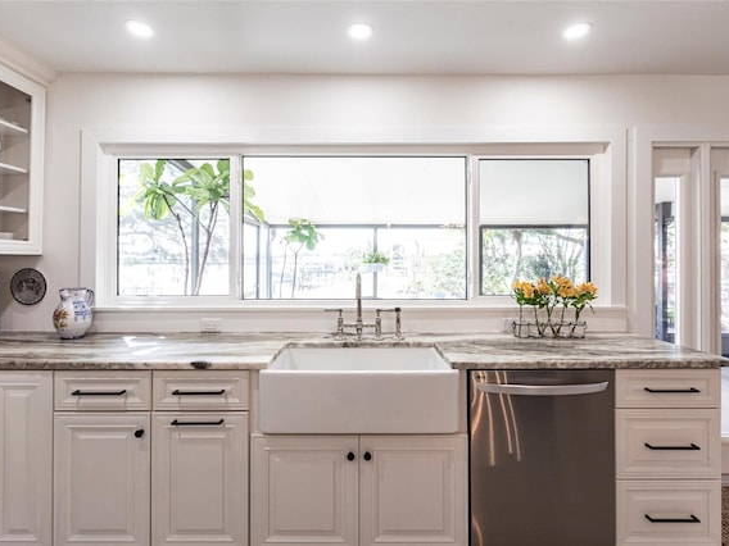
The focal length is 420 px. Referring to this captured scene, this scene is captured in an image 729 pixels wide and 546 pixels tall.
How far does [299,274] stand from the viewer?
2.57 m

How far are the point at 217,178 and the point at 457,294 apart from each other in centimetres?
159

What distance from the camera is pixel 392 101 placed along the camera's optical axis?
2.40 m

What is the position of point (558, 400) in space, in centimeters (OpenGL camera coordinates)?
(79, -52, -171)

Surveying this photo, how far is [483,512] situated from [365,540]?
49 centimetres

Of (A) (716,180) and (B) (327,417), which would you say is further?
(A) (716,180)

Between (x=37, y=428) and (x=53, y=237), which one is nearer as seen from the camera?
(x=37, y=428)

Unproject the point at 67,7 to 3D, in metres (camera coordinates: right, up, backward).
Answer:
(-1.28, 1.15, -1.82)

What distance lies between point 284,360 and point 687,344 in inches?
90.2

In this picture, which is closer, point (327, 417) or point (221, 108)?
point (327, 417)

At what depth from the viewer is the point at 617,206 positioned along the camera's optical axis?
2415 mm

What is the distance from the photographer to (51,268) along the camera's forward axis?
2.38 metres

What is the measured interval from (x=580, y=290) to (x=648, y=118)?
109cm

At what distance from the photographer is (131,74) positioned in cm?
239

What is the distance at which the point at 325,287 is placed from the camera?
2561 mm

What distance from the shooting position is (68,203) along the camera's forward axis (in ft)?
7.83

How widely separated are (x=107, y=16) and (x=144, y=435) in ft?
5.99

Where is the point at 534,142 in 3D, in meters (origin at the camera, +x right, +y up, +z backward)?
(0.97, 0.74, -2.42)

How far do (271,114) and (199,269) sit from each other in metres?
1.00

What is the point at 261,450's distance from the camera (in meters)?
1.71

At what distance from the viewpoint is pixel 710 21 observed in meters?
1.92
